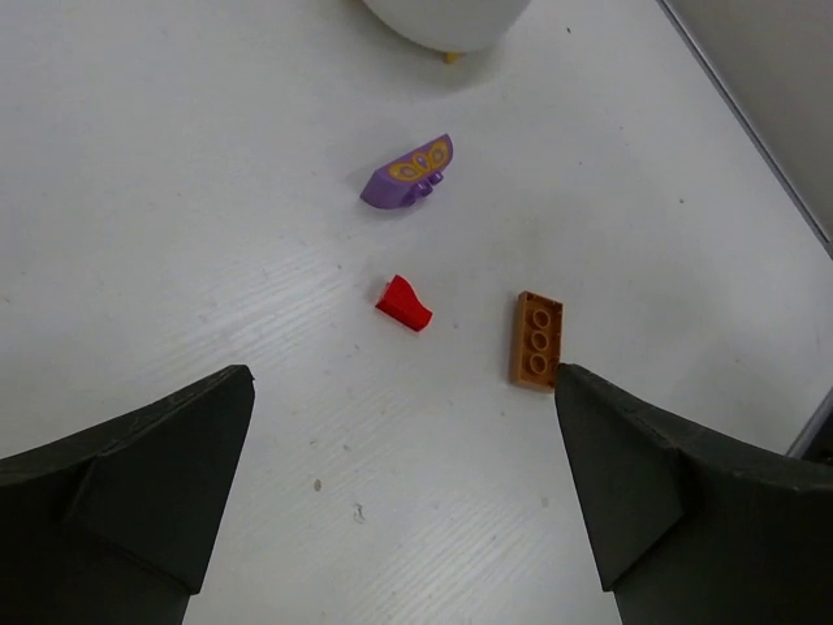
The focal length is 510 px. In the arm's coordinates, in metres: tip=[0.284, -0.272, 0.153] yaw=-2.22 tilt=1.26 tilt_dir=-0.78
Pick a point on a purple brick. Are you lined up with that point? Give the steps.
Purple brick: at (409, 179)
Where the gripper would land if lowered straight down: (306, 433)
Gap right in the picture: about 0.044 m
Gap up in the picture: about 0.152 m
Picture right, in the arm's axes = (cos(yaw), sin(yaw)) = (cos(-2.22), sin(-2.22)) = (-0.605, -0.797)
Picture up, in the arm's axes = (-sin(yaw), cos(yaw)) = (0.797, -0.605)
Move = gap right * picture right + gap up * picture up = 0.044 * (-0.605, -0.797) + 0.152 * (0.797, -0.605) = (0.095, -0.127) m
Goal = tip + move = (0.284, -0.272) + (0.095, -0.127) = (0.379, -0.399) m
Length of the move = sqrt(0.095^2 + (-0.127)^2) = 0.159 m
Lined up (within 0.02 m)? 0.159 >= 0.02, so no
